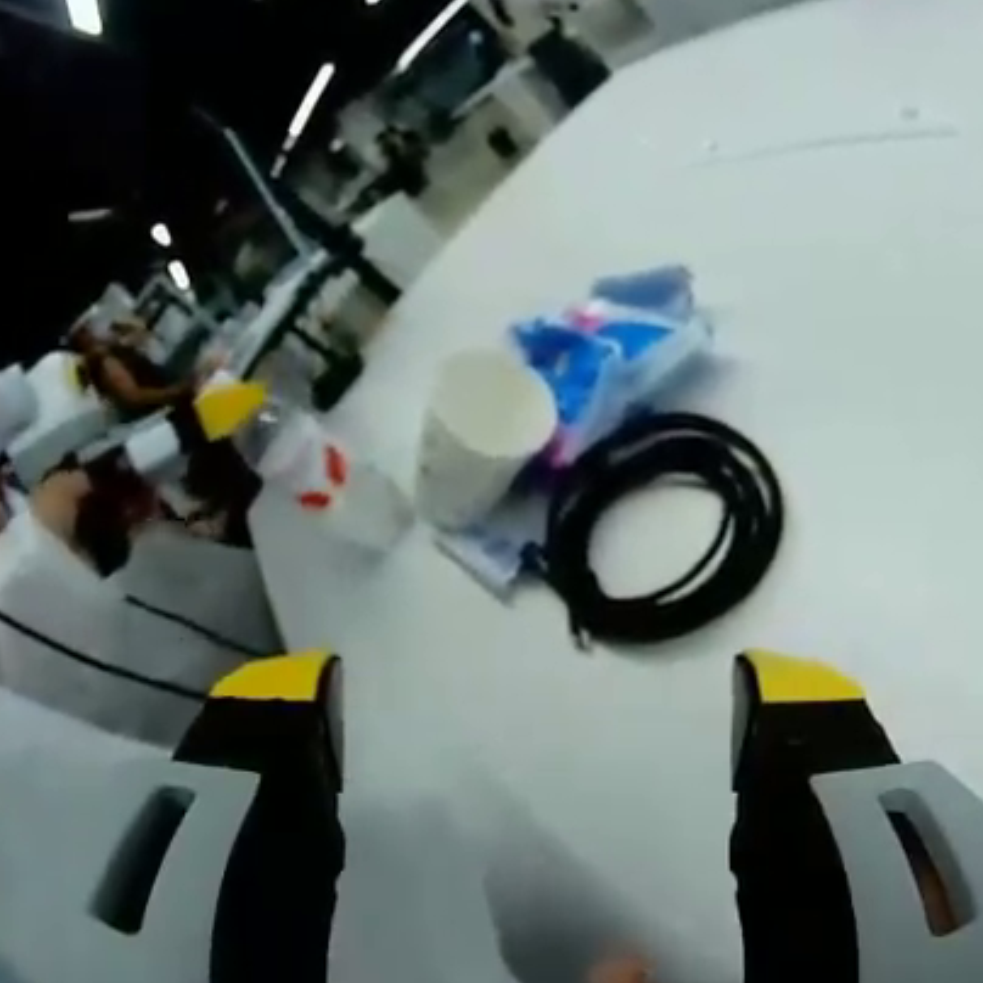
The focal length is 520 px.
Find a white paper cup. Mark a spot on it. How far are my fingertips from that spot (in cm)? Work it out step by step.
Where the fingertips would meet: at (566, 639), depth ≈ 12.8 cm
White paper cup: at (487, 424), depth ≈ 24.0 cm
Ahead = object depth − fingertip depth = 24.0 − 12.8 = 11.2 cm
Right of the fingertips ≈ -2.8 cm
Down from the fingertips ≈ -5.7 cm
Distance = √(ahead² + right² + down²) = √(11.2² + (-2.8)² + (-5.7)²) = 12.9 cm
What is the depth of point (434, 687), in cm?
25.9
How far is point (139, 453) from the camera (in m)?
0.240
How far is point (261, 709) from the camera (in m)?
0.076
